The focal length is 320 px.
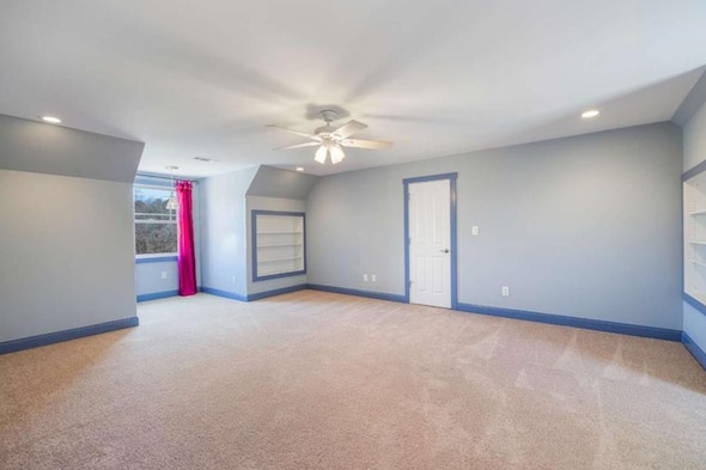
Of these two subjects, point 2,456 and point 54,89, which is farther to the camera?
point 54,89

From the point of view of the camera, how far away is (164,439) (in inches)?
82.3

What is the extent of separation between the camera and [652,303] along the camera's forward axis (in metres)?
3.57

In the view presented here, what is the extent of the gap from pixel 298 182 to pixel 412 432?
532 cm

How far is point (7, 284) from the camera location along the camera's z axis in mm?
3675

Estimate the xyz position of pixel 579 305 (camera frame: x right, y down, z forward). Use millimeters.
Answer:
(2921, 908, 4010)

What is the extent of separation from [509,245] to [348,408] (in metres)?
3.36

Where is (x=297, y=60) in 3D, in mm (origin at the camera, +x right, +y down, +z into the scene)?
(-380, -1204, 2216)

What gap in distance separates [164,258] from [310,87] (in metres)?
5.45

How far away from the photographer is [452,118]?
11.2 ft

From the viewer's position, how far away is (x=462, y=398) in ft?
8.01

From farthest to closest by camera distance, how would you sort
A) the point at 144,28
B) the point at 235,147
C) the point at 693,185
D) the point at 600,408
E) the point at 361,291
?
the point at 361,291 > the point at 235,147 > the point at 693,185 > the point at 600,408 > the point at 144,28

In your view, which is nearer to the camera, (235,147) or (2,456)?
(2,456)

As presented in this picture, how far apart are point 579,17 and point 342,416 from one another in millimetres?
2906

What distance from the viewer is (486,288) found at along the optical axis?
4.75 metres

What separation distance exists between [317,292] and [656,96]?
5.82m

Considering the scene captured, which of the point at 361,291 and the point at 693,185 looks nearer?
the point at 693,185

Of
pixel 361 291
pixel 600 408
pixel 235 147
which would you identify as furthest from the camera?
pixel 361 291

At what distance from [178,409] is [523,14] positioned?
346cm

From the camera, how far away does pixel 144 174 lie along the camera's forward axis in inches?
246

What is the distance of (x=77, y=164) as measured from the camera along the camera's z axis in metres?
4.03

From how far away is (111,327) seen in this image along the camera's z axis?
4420 millimetres

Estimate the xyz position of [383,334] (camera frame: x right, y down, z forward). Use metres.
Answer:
(0.39, 1.24, 3.99)
